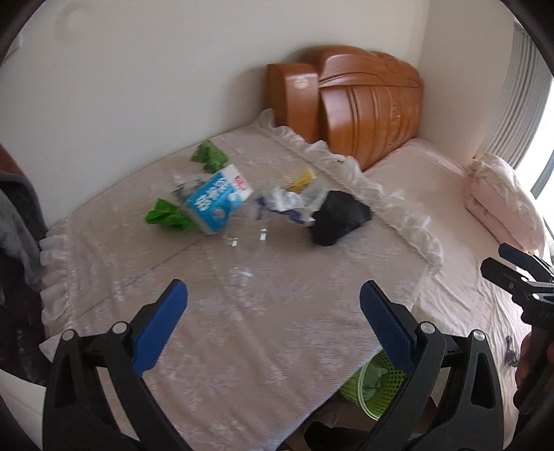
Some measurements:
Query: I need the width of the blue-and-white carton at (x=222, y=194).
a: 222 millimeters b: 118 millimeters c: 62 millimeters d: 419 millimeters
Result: c
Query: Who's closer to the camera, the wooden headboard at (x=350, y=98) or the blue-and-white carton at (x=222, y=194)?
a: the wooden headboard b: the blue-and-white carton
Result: b
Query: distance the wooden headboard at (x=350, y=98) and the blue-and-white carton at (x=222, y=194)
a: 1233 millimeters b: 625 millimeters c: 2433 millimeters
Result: b
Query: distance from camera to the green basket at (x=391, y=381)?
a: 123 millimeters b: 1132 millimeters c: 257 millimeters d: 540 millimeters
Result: d
